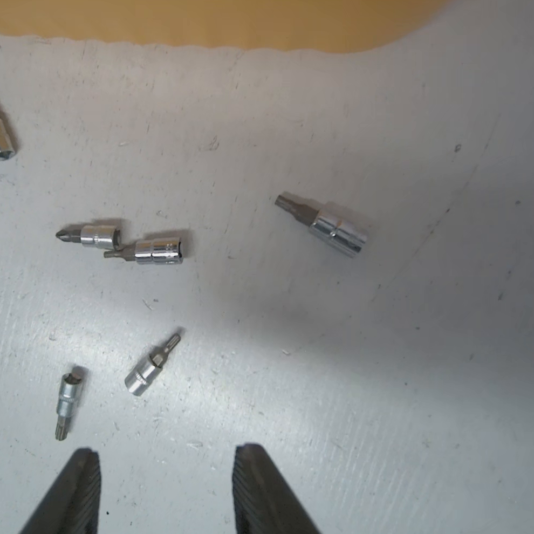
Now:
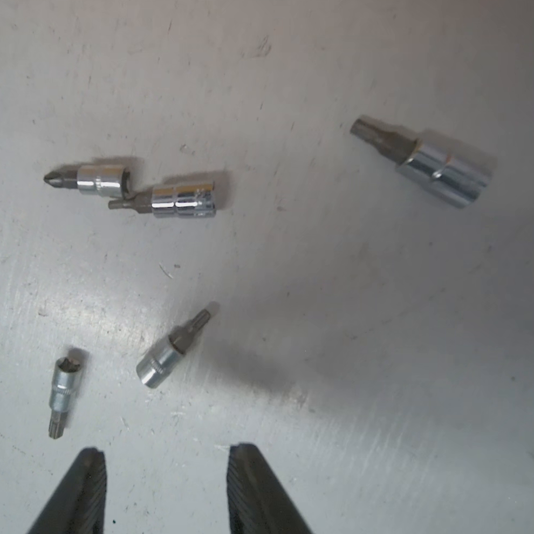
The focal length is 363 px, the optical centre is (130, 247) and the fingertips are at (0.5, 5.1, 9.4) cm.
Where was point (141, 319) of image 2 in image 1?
[129, 342]
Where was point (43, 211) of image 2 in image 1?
[55, 259]
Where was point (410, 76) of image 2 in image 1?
[314, 165]
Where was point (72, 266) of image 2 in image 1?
[75, 301]
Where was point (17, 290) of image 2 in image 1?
[33, 320]
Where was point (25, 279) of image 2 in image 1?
[39, 311]
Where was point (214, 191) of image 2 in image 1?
[181, 245]
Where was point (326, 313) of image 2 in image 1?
[266, 335]
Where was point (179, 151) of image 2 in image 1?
[156, 215]
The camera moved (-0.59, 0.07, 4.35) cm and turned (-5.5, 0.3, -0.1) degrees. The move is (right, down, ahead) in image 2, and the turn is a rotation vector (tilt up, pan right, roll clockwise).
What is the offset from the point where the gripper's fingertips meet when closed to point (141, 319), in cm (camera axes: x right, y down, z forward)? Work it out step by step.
Same point in image 1: (129, 342)
Lens distortion: small
Corrected for the turn = (129, 342) rotated by (5.5, -0.3, 0.1) degrees = (127, 306)
Disparity in x = 127 - 141 = -14 px
Pixels from centre = 127 - 130 = -3 px
Depth = (focal length * move right - pixels from centre * move ahead) / disparity = (363 * (-0.59) - (-3) * 4.35) / (-14) = (-214.17 - (-13.05)) / (-14) = -201.12 / (-14) = 14.4 cm
Right of the camera ≈ 0.4 cm
Down from the camera ≈ 2.7 cm
From the fingertips = (right, down, depth) - fingertips = (0.4, 2.7, 14.4) - (0.5, 5.1, 9.4) = (-0.1, -2.4, 5.0) cm
Between the fingers? no
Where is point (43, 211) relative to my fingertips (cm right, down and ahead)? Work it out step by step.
Same point in image 1: (55, 259)
Lens distortion: small, but non-square pixels can throw off triangulation
Depth by eye ≈ 13.9 cm
Right of the camera = (x - centre x) * depth / focal length = (43 - 130) * 13.9 / 363 = -3.3 cm
Down from the camera = (y - centre y) * depth / focal length = (211 - 247) * 13.9 / 363 = -1.4 cm
From the fingertips = (right, down, depth) - fingertips = (-3.3, -1.4, 13.9) - (0.5, 5.1, 9.4) = (-3.8, -6.5, 4.5) cm
Between the fingers? no
